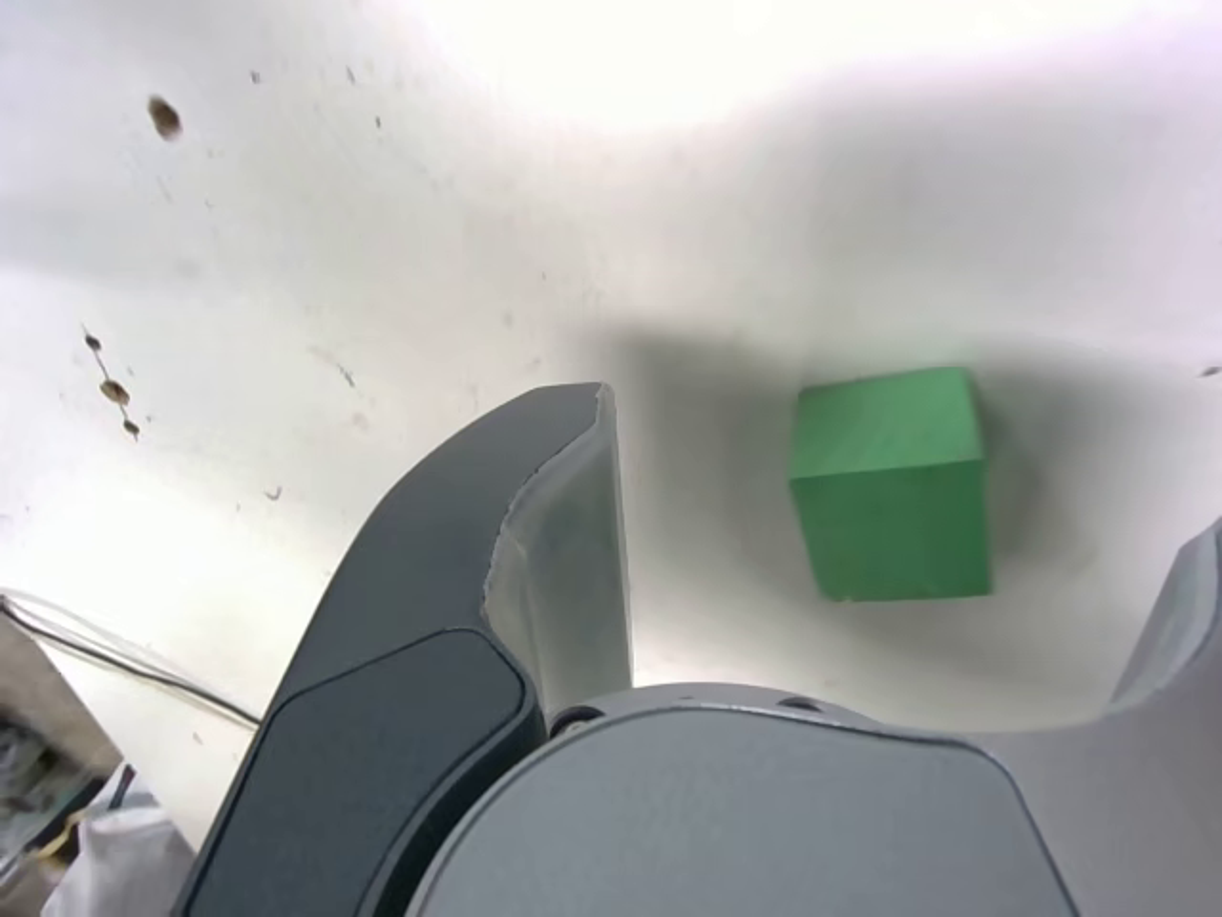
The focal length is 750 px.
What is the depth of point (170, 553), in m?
0.327
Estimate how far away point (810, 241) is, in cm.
17.2
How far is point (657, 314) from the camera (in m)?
0.194
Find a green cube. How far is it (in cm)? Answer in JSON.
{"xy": [892, 484], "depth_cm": 16.1}
